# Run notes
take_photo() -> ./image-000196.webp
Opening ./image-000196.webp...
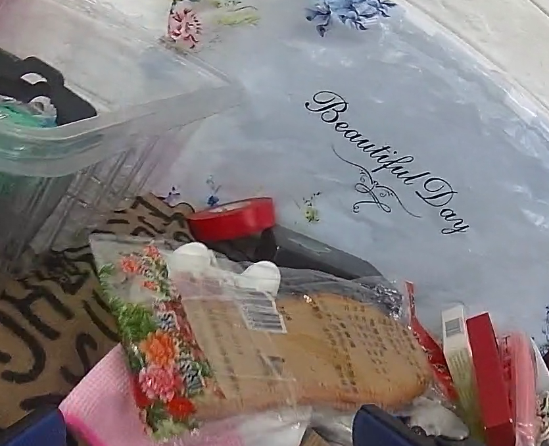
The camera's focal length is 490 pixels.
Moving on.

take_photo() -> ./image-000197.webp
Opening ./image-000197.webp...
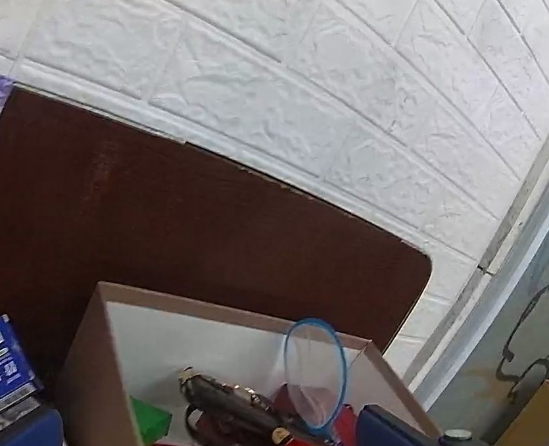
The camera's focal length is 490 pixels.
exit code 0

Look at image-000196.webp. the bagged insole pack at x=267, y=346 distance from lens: 223 millimetres.
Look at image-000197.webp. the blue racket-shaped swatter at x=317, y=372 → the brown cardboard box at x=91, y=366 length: 259 millimetres.
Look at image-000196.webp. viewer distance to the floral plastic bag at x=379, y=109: 399 millimetres.
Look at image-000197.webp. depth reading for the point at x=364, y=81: 456 millimetres.
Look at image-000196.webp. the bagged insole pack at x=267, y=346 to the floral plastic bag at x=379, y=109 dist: 250 millimetres.
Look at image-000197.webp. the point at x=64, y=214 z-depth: 315 millimetres.
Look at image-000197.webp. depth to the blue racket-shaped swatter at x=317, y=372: 486 millimetres.
